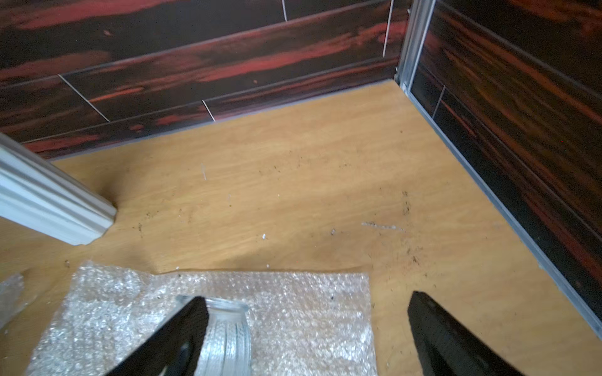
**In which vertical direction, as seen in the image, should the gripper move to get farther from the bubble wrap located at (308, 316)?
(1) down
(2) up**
2

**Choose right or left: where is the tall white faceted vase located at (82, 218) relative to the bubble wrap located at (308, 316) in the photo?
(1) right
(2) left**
2

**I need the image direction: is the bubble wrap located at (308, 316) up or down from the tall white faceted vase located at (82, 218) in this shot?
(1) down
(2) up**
1

